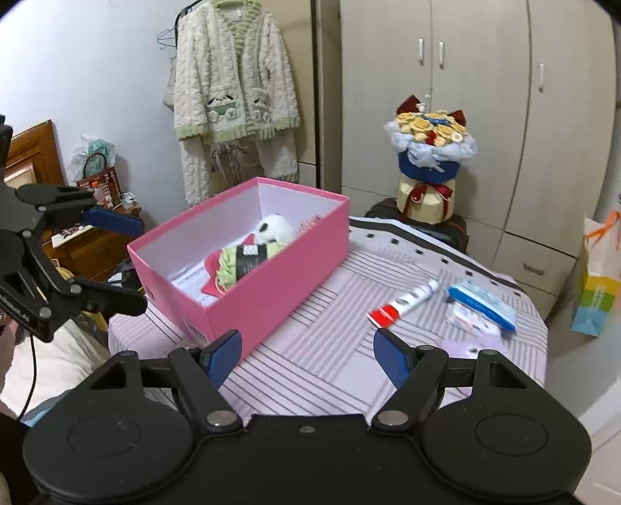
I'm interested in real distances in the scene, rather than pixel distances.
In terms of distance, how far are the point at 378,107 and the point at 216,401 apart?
1132mm

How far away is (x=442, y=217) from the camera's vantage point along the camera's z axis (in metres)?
0.846

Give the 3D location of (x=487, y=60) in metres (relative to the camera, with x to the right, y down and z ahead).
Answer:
(0.592, -0.689, 0.621)

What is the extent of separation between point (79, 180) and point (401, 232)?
1496 mm

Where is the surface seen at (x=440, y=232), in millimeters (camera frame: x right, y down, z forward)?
(430, -120, 862)

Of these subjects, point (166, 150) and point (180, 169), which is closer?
point (166, 150)

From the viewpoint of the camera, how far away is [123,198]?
3.919ft

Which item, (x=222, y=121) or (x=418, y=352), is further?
(x=222, y=121)

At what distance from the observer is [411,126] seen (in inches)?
27.98

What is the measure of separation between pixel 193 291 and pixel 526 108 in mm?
1086

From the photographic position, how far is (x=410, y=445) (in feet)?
0.158

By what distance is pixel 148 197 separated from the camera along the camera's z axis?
1.506 metres

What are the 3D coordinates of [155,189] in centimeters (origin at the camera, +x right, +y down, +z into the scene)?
(-90.9, -47.9, 152.5)

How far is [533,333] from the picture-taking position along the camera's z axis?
13.83 inches

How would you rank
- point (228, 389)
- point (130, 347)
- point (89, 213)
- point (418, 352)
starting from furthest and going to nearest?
1. point (130, 347)
2. point (228, 389)
3. point (89, 213)
4. point (418, 352)

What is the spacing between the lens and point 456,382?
0.260 feet

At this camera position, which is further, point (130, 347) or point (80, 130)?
point (80, 130)

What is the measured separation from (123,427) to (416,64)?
1129 mm

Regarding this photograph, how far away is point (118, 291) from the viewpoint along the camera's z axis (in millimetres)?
153

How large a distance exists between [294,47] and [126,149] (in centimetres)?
103.4

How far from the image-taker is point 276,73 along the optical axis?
104.5cm

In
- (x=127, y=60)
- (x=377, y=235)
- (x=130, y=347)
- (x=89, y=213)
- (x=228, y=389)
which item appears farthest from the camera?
(x=127, y=60)

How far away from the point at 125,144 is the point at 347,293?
1522mm
